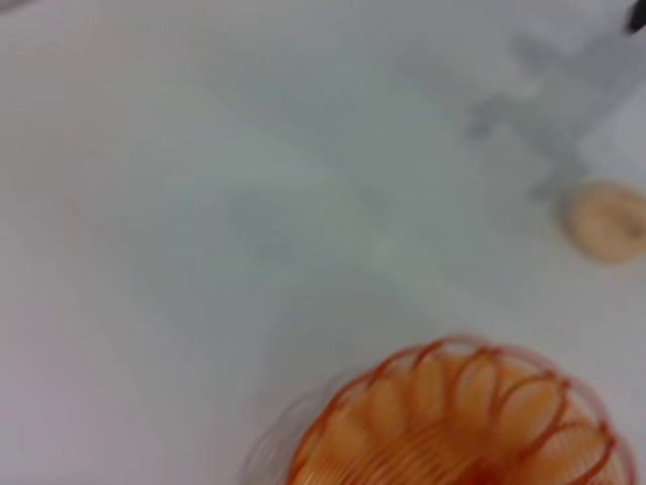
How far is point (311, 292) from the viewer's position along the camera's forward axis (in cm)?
36.5

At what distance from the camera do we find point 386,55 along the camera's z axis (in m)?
0.519

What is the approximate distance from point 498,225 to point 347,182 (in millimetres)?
112

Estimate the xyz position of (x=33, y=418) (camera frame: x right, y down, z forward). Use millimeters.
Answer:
(-130, 80, 286)

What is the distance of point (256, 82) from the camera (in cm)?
45.7

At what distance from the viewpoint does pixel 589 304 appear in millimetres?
420

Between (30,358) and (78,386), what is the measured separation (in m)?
0.027

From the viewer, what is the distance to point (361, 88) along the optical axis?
48.6cm

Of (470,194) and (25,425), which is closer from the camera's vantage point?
(25,425)

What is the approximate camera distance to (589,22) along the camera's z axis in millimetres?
643

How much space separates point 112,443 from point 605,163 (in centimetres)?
43.3

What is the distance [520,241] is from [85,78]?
31.8 cm

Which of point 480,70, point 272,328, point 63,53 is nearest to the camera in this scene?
point 272,328

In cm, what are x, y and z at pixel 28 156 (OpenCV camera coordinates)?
(-17.0, -5.3, 36.8)

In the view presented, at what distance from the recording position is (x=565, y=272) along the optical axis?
1.413 ft

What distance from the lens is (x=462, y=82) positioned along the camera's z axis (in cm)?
52.6

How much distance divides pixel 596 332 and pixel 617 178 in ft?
0.534

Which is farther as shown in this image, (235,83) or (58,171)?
(235,83)

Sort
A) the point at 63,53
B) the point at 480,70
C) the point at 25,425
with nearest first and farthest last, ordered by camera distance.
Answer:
the point at 25,425 < the point at 63,53 < the point at 480,70

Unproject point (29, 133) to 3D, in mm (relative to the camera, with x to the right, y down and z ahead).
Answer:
(-174, -68, 377)

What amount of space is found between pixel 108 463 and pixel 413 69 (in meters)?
0.383

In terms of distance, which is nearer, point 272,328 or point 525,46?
point 272,328

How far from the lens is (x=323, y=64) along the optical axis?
49.1 cm
